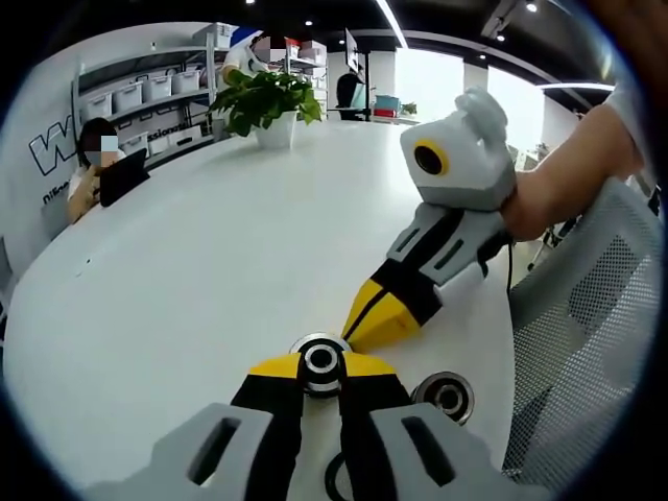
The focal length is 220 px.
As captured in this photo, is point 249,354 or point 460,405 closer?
point 460,405

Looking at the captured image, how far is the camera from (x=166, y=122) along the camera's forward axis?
5.582 ft

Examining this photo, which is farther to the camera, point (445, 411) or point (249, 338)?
point (249, 338)

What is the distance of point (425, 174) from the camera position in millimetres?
139

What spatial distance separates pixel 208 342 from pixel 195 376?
0.102ft

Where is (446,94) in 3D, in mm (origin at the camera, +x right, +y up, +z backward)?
(2616, 3625, -3508)

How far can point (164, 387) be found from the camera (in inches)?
4.26

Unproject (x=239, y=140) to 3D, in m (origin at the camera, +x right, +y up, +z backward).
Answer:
(-0.448, 0.559, -0.914)

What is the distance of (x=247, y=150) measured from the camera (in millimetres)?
679

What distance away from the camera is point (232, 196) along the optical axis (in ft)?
1.177

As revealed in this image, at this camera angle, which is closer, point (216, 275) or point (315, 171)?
point (216, 275)

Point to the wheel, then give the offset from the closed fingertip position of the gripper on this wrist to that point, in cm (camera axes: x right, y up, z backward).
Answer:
(321, 359), offset (-0.9, -0.4, -0.6)

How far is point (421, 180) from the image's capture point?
14.9cm

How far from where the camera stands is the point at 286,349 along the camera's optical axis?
5.81 inches

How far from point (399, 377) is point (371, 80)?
5.756m

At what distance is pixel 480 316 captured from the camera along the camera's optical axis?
0.161 meters

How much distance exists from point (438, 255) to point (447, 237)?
0.101 feet

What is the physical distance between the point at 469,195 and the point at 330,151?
0.544 m
